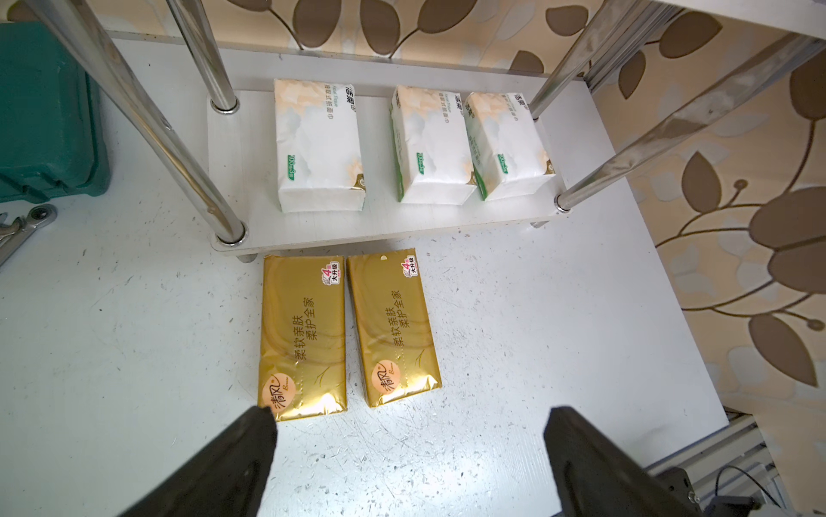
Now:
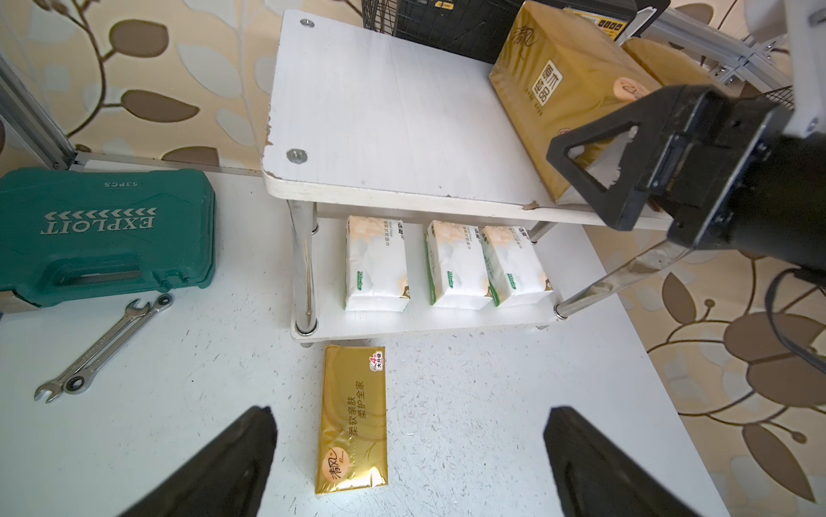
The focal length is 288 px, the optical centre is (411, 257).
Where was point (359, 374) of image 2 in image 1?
[308, 289]
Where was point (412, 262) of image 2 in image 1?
[374, 148]
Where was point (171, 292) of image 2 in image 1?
[49, 203]
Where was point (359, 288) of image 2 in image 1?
[291, 178]
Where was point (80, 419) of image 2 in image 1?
out of view
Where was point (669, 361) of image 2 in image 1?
[678, 255]
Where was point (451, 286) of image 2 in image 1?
[421, 172]
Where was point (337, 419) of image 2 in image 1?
[280, 342]
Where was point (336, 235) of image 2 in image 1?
[266, 114]
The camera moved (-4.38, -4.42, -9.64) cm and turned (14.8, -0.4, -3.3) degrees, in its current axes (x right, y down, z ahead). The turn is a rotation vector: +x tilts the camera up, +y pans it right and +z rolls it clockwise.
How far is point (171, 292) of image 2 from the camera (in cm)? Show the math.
Same point in image 1: (49, 203)
Lens distortion: small
Without the rotation = (49, 203) rotated by (-14.8, 0.4, 3.3) degrees = (64, 258)
Shift in x = 64 - 171 = -107 px
Pixels from centre = 64 - 411 = -347 px
Depth = (focal length * move right - pixels from centre * move ahead) / shift = (288 * (-4.38) - (-347) * (-9.64)) / (-107) = (-1261.44 - 3345.08) / (-107) = -4606.52 / (-107) = 43.1 cm
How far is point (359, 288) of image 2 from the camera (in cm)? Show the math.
Same point in image 1: (291, 178)
Lens distortion: small
Without the rotation = (291, 178) rotated by (-14.8, 0.4, 3.3) degrees = (300, 248)
Shift in x = 300 - 359 = -59 px
Pixels from centre = 300 - 411 = -111 px
Depth = (focal length * move right - pixels from centre * move ahead) / shift = (288 * (-4.38) - (-111) * (-9.64)) / (-59) = (-1261.44 - 1070.04) / (-59) = -2331.48 / (-59) = 39.5 cm
